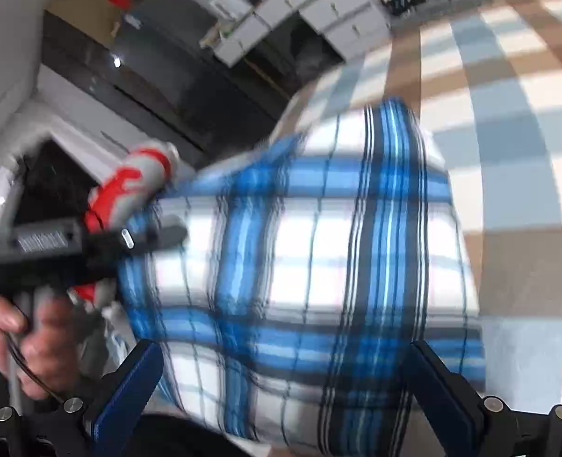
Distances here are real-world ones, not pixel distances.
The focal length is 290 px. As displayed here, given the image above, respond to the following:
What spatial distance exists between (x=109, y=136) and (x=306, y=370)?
3.33m

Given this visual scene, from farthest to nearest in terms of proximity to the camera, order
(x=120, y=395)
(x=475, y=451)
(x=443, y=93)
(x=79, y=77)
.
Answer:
(x=79, y=77)
(x=443, y=93)
(x=120, y=395)
(x=475, y=451)

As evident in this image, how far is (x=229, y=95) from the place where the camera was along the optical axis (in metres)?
1.75

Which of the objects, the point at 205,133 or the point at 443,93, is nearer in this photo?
the point at 443,93

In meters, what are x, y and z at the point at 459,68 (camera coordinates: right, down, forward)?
(0.215, -0.202, 0.262)

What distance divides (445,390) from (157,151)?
50.2 centimetres

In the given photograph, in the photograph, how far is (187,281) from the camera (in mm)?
193

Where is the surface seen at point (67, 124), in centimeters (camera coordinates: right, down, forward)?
(-244.9, -127.5, 249.7)

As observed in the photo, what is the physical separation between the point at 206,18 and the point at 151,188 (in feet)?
5.84

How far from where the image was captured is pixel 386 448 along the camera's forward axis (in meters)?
0.12

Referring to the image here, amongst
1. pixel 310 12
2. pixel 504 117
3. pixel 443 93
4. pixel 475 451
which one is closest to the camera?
pixel 475 451

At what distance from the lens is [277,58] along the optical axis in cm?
163.8

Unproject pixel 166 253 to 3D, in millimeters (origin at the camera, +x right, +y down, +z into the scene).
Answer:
(-85, 17, 203)

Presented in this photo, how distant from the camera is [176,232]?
204 millimetres

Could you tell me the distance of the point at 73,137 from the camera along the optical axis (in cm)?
255.9

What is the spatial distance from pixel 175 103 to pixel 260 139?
73.9 cm

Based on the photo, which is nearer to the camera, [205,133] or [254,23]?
[254,23]

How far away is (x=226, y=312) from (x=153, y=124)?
102.43 inches

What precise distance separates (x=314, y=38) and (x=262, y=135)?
830mm

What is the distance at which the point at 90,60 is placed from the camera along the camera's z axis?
1.70 meters

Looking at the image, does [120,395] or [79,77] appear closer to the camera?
[120,395]

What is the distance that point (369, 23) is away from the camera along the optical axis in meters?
1.05

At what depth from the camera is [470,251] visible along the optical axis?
0.567ft
